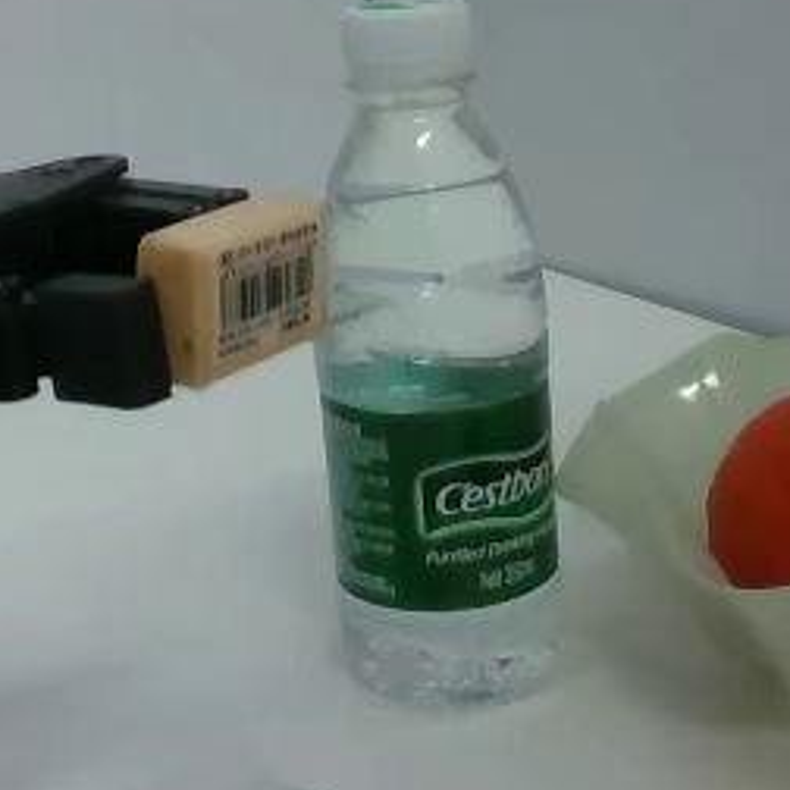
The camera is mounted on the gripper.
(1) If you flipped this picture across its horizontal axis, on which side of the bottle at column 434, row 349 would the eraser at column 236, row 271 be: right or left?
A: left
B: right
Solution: A
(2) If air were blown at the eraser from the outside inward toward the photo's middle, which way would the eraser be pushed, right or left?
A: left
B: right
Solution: B
